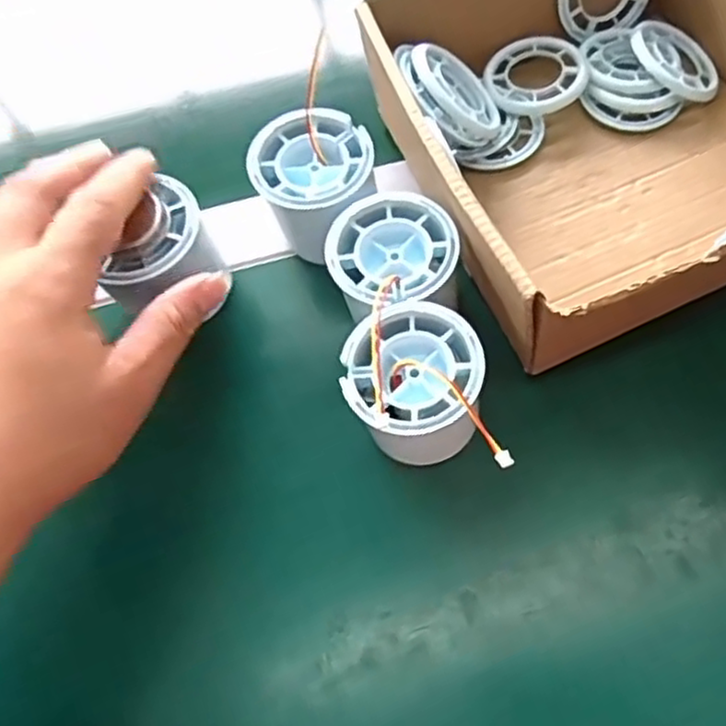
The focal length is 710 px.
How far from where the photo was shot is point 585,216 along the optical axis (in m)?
0.35

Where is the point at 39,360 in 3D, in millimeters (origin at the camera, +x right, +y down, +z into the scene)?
(-102, -1, 258)

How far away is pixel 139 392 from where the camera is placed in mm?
283

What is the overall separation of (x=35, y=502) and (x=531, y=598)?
18.1 cm

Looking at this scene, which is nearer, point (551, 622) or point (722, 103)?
point (551, 622)

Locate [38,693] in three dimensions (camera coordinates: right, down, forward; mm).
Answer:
(-114, 121, 293)

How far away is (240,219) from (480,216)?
14.8cm

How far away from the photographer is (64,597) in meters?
0.30

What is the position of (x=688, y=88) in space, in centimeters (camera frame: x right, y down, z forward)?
(17.8, -14.8, 35.2)

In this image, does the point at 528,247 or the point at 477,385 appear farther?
the point at 528,247

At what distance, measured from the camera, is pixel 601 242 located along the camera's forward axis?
0.34 metres

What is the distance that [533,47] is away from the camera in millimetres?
378

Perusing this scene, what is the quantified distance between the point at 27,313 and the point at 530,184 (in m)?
0.23

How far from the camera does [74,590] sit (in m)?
0.31

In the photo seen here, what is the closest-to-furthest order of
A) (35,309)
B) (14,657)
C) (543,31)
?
(35,309), (14,657), (543,31)

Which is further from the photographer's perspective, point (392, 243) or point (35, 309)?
point (392, 243)

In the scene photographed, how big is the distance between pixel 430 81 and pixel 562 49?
0.10 m

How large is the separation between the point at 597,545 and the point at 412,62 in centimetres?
23.9

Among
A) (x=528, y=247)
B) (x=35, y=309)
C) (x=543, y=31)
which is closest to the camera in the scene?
(x=35, y=309)

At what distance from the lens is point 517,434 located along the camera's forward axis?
322mm

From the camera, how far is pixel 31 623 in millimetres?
298

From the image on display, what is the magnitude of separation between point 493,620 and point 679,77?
11.44 inches

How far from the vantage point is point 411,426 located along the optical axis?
0.873 ft
